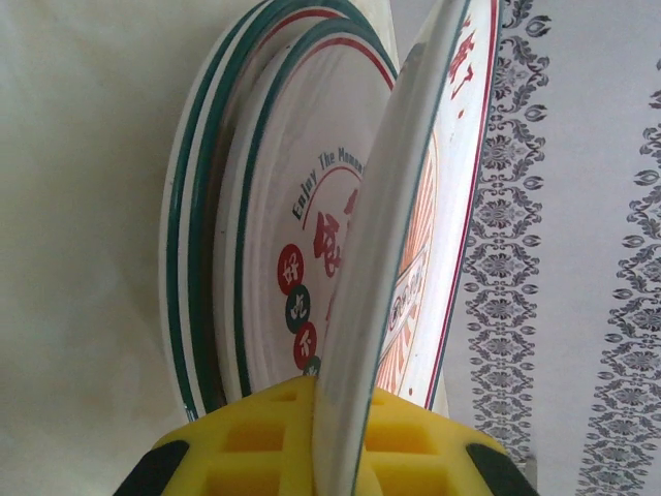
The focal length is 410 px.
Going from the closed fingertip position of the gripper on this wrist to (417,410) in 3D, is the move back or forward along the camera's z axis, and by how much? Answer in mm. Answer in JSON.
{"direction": "back", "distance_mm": 19}

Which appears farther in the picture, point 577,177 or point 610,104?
point 577,177

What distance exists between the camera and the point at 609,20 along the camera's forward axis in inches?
10.18

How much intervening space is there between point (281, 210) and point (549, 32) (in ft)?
0.858

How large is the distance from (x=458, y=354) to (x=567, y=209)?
22.7 cm

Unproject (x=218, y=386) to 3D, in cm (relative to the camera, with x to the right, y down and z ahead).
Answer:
(-2.4, 3.1, 9.3)

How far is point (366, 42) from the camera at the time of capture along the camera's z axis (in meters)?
0.162

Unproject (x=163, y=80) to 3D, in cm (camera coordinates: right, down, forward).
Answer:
(-4.6, -5.0, 11.7)

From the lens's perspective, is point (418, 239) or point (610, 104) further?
point (610, 104)

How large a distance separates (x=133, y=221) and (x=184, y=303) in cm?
3.6

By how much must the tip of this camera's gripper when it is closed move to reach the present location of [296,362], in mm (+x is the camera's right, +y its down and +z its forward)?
(-10, 3, 43)

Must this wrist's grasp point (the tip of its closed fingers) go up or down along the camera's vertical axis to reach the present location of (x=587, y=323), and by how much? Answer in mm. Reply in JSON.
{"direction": "down", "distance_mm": 39}

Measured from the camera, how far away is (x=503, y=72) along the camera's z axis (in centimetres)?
29.8

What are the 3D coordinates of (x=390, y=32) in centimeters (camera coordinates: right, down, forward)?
(5.0, -16.2, 29.8)

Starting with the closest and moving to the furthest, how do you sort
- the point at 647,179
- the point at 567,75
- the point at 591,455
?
the point at 567,75, the point at 647,179, the point at 591,455

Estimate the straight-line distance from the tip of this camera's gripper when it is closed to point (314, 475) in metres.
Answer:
0.037

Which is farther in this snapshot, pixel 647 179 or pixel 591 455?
pixel 591 455

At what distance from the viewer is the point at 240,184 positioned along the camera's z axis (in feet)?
0.299

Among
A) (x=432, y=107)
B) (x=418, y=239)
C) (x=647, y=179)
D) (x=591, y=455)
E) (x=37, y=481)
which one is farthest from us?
(x=591, y=455)

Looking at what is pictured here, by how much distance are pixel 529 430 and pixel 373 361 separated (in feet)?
1.946

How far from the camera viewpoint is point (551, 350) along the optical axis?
441 millimetres

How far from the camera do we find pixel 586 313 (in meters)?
0.397

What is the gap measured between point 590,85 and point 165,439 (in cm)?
33.9

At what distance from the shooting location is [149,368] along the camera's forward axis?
0.114 meters

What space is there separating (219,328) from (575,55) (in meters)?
0.310

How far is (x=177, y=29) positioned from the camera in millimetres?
121

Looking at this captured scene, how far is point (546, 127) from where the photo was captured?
310 mm
